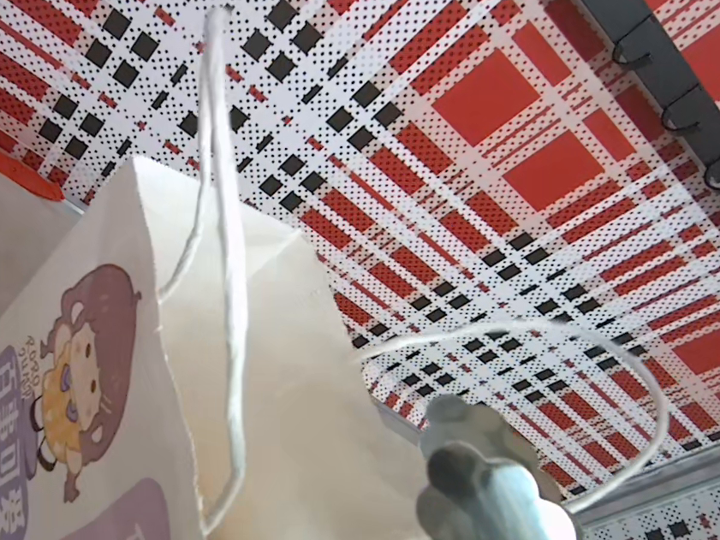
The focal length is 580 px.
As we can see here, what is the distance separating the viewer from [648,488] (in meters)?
1.023

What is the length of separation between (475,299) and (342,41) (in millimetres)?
367

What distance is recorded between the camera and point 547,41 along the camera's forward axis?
0.573 metres

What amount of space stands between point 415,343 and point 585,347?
0.221 metres

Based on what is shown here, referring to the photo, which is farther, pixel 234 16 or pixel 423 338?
pixel 423 338

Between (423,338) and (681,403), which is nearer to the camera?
(423,338)

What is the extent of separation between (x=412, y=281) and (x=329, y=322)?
48.0 centimetres

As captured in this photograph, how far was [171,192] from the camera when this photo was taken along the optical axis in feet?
0.789

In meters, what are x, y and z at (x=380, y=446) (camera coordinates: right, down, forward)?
(0.007, 0.071, 0.257)

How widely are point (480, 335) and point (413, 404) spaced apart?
0.158 metres

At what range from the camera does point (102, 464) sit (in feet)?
0.609

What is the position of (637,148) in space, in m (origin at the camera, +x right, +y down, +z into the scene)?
(0.255, -0.108, 0.656)

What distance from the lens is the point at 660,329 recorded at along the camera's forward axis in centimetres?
83.4

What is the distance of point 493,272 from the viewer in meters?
0.755

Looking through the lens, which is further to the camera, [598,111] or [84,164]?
[598,111]

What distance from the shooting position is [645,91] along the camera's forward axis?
2.000ft

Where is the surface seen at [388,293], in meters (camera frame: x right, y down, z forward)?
(0.028, 0.030, 0.769)

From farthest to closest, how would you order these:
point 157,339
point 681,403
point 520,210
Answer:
point 681,403, point 520,210, point 157,339

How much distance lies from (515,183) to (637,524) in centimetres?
63.1

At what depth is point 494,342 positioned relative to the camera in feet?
2.757

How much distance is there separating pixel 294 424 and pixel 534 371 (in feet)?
2.156

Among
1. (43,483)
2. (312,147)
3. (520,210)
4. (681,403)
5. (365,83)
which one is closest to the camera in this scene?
(43,483)

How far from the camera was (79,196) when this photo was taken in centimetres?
60.7
